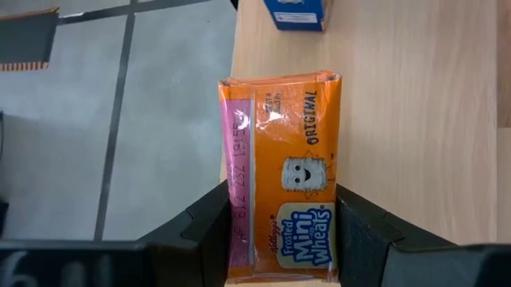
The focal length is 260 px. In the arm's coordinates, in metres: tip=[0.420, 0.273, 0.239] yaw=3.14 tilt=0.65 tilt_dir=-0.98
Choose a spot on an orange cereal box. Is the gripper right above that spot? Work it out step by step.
Orange cereal box: at (281, 110)
Where the gripper would land: (281, 190)
Offset right in the image ≈ 0.012 m
Offset up in the image ≈ 0.023 m
Image right, in the arm's axes = (cos(yaw), sin(yaw)) = (cos(3.14), sin(3.14)) = (-1.000, 0.002)
Image up, in the arm's axes = (-sin(yaw), cos(yaw)) = (-0.002, -1.000)
Move = offset right × image right + offset up × image up = 0.012 × (-1.000, 0.002) + 0.023 × (-0.002, -1.000) = (-0.012, -0.023) m
New position = tip + move = (0.420, 0.273) + (-0.012, -0.023) = (0.408, 0.250) m
Length of the move = √((-0.012)² + (-0.023)²) = 0.026 m
Lined up (within 0.02 m)? 0.026 ≥ 0.02, so no
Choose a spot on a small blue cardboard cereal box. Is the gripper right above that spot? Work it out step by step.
Small blue cardboard cereal box: at (297, 14)
Where the gripper would land: (281, 190)
Offset right in the image ≈ -0.006 m, after correcting for the viewing angle (in raw pixels, the point is right of the landing spot)
Offset up in the image ≈ 0.130 m
Image right, in the arm's axes = (cos(yaw), sin(yaw)) = (cos(3.14), sin(3.14)) = (-1.000, 0.002)
Image up, in the arm's axes = (-sin(yaw), cos(yaw)) = (-0.002, -1.000)
Move = offset right × image right + offset up × image up = -0.006 × (-1.000, 0.002) + 0.130 × (-0.002, -1.000) = (0.006, -0.130) m
New position = tip + move = (0.420, 0.273) + (0.006, -0.130) = (0.426, 0.143) m
Length of the move = √(0.006² + (-0.130)²) = 0.130 m
Lined up (within 0.02 m)? 0.130 ≥ 0.02, so no
